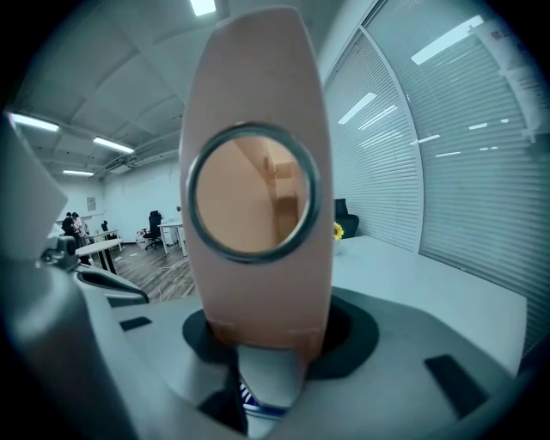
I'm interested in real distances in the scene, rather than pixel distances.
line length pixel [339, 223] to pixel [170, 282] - 2466 mm.
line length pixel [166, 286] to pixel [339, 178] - 2708 mm.
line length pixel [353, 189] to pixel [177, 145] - 4805 mm.
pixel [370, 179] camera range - 802 mm.
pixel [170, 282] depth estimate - 1548 mm.
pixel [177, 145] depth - 3101 mm.
